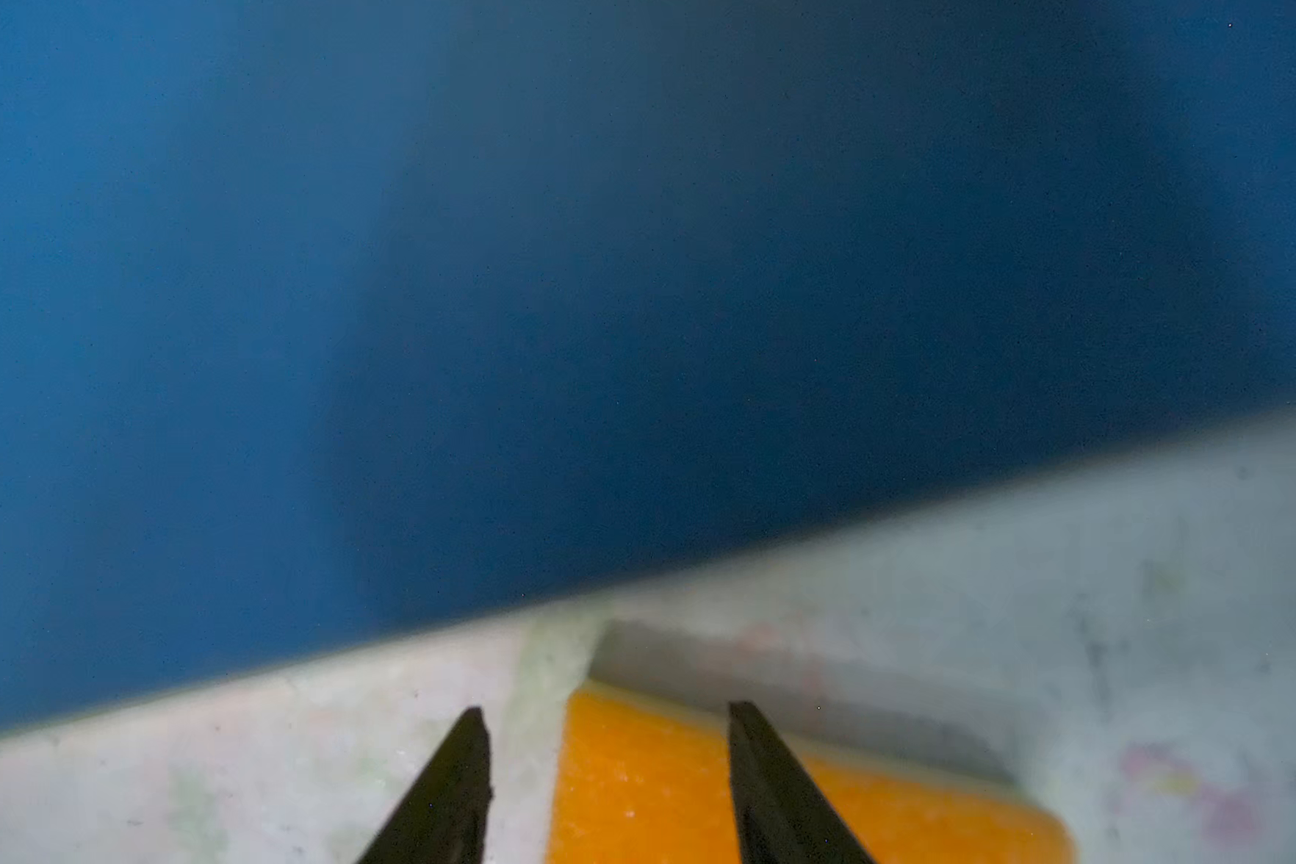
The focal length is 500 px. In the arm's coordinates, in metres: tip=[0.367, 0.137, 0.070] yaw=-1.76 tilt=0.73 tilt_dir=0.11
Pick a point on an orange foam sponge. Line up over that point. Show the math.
Orange foam sponge: at (642, 804)
Spot straight below the gripper: (645, 669)
Error right in the image ≈ 0.002 m
Error up in the image ≈ -0.025 m
Image right, in the arm's axes = (cos(yaw), sin(yaw)) = (cos(-1.76), sin(-1.76)) = (-0.188, -0.982)
Image up, in the arm's axes = (-sin(yaw), cos(yaw)) = (0.982, -0.188)
Move = error right × image right + error up × image up = 0.002 × (-0.188, -0.982) + (-0.025) × (0.982, -0.188) = (-0.025, 0.003) m
Goal = tip + move = (0.367, 0.137) + (-0.025, 0.003) = (0.342, 0.140) m
Length of the move = √((-0.025)² + 0.003²) = 0.025 m
Lined up before the move (within 0.02 m)? 0.025 ≥ 0.02, so no
